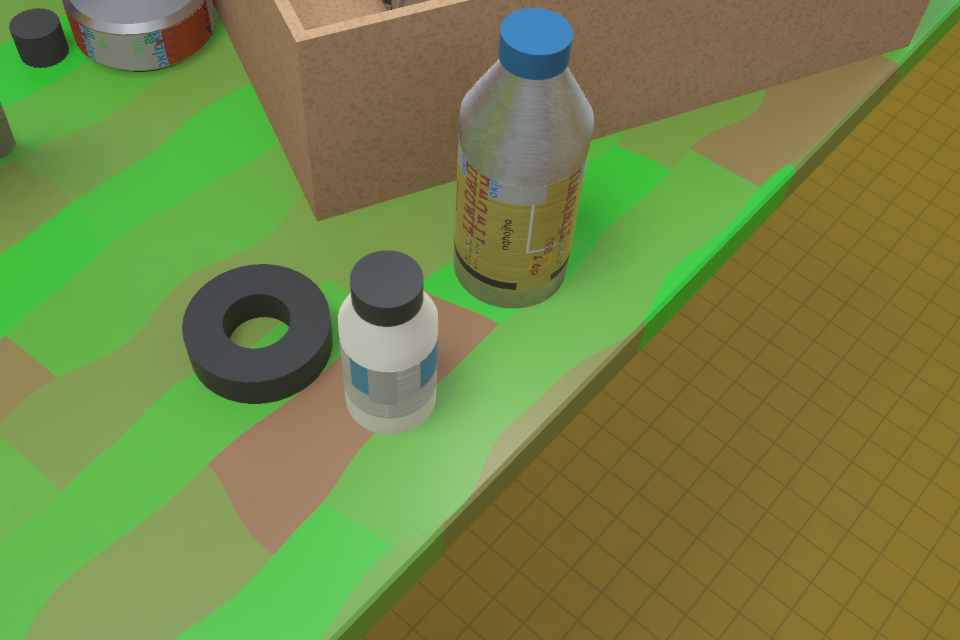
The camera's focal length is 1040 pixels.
quick q: the bottle @ 521,165 under 30 cm from the cam? Answer: No.
quick q: the cap @ 39,38 under 100 cm from the cam? Answer: Yes.
quick q: the spot at 327,210 under 110 cm from the cam? Answer: Yes.
quick q: the spot at 468,165 under 70 cm from the cam? Answer: Yes.
quick q: the spot at 590,172 under 50 cm from the cam? Answer: No.
quick q: the spot at 167,60 under 30 cm from the cam? Answer: No.
how far away is the spot at 753,299 from the camera in this shot
Roughly is fine. Answer: Around 157 cm.
What depth would a depth sensor at the camera report for the spot at 882,41? Roughly is fine. Answer: Around 66 cm.
